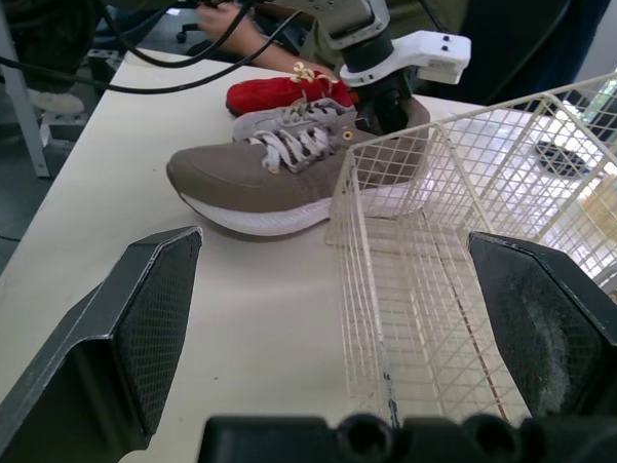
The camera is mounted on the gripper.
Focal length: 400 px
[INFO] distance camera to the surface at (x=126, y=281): 67 millimetres.
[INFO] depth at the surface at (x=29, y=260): 306 millimetres.
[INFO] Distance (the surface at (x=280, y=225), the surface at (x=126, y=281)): 283 millimetres.
